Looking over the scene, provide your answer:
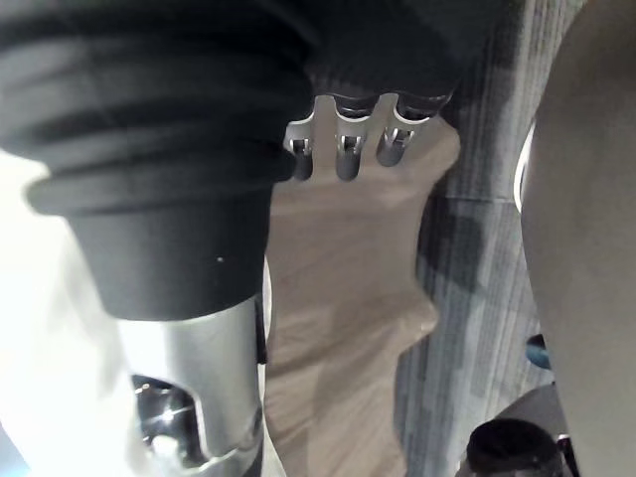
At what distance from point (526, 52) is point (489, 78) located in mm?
57

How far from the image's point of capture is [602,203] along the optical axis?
0.12 metres

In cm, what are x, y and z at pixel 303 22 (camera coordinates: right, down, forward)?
(-0.2, -5.0, 6.6)

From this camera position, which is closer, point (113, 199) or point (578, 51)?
point (113, 199)

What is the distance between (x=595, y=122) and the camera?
125mm

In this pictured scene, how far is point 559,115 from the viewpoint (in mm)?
143

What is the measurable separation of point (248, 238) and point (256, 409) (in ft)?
0.21

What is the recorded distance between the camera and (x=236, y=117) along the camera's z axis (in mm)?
63

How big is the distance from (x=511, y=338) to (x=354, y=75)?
2.232 feet

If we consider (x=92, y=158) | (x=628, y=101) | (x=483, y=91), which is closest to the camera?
(x=92, y=158)

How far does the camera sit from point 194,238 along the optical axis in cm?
6.1

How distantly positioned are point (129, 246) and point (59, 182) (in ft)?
0.06

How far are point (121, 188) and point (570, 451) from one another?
0.859 feet

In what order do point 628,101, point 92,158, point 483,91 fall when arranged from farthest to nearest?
point 483,91
point 628,101
point 92,158

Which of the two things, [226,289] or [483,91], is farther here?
[483,91]

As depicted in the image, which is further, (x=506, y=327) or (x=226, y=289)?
(x=506, y=327)

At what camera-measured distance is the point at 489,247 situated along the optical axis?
1.898 ft

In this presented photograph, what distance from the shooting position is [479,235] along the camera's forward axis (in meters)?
0.58

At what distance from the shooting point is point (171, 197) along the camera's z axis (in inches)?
2.42

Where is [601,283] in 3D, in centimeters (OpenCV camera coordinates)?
(11.9, 1.3, 12.2)

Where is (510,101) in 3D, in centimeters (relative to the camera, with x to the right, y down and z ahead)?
(32.9, -24.7, 49.6)

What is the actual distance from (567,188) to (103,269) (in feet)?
0.61

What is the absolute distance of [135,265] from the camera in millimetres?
72
